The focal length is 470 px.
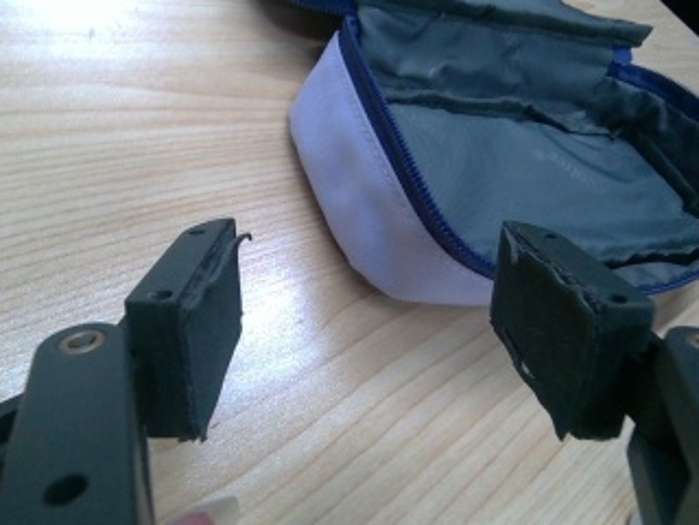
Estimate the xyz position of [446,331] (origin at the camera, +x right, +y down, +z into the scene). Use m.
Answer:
(0.033, 0.024, 0.165)

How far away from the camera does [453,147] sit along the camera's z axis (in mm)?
202

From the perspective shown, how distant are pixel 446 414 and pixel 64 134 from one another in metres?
0.148

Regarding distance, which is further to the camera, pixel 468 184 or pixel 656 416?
pixel 468 184

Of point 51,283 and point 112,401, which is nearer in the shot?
point 112,401

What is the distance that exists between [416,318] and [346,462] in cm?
5.4

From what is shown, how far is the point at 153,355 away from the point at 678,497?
7.5cm

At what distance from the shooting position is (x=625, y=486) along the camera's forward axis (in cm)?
16.0

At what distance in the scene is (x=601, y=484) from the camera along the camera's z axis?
15.7cm

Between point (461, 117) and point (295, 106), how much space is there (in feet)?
0.276

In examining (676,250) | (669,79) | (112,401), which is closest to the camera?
(112,401)

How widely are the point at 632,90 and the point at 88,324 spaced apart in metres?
0.291

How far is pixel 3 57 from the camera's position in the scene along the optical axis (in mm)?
151

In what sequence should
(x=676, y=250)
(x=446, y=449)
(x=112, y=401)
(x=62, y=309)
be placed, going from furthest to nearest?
1. (x=676, y=250)
2. (x=446, y=449)
3. (x=62, y=309)
4. (x=112, y=401)

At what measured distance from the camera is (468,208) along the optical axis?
0.606 ft

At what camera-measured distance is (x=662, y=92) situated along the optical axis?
257 millimetres

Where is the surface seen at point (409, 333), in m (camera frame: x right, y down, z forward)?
(0.020, 0.024, 0.158)

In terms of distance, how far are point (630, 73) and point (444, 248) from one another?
20.9 cm

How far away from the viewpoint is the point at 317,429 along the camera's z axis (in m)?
0.130

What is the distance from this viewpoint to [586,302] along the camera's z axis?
73 millimetres

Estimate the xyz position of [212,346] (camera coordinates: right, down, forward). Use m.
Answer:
(-0.024, 0.015, 0.082)

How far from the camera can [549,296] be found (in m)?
0.082
